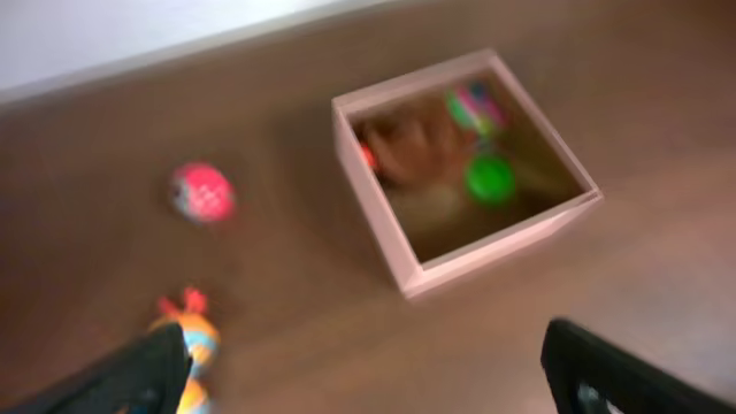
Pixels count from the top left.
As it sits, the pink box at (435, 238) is 0.101 m tall.
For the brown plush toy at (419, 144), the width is 0.094 m.
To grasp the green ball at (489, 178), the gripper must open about 0.055 m.
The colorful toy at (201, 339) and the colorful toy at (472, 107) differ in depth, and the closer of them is the colorful toy at (201, 339).
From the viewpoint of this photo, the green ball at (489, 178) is 0.437 m away.
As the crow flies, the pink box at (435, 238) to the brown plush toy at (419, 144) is 0.116 m.
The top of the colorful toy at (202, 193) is 0.056 m above the floor.
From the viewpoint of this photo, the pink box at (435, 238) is 0.424 m away.
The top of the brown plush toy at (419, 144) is 0.099 m above the floor.
